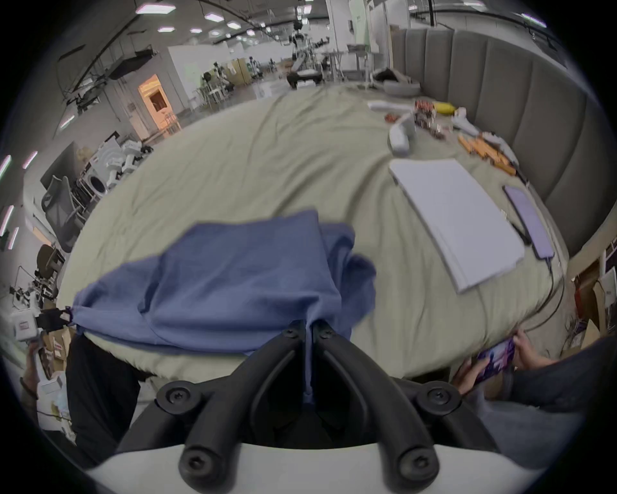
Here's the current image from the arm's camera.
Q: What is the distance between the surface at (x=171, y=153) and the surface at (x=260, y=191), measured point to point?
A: 59.8 cm
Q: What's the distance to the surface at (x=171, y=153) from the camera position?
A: 52.4 cm
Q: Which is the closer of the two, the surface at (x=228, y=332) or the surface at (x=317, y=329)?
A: The surface at (x=317, y=329)
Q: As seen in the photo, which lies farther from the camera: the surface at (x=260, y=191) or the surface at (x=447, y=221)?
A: The surface at (x=260, y=191)
